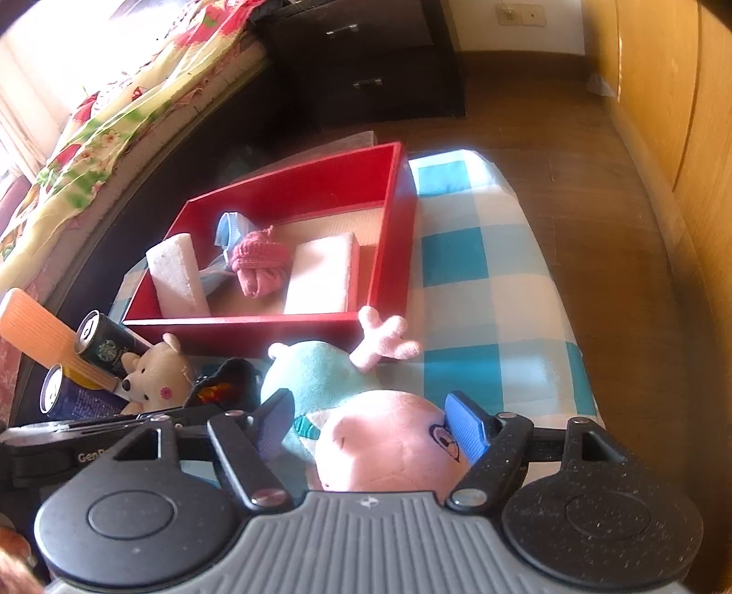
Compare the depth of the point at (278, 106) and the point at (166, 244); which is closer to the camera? The point at (166, 244) is nearer the lens.
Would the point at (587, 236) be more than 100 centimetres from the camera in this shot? no
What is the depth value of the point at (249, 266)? 30 centimetres.
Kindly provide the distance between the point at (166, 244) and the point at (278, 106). ~84 centimetres
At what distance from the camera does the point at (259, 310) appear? 32 centimetres or so.
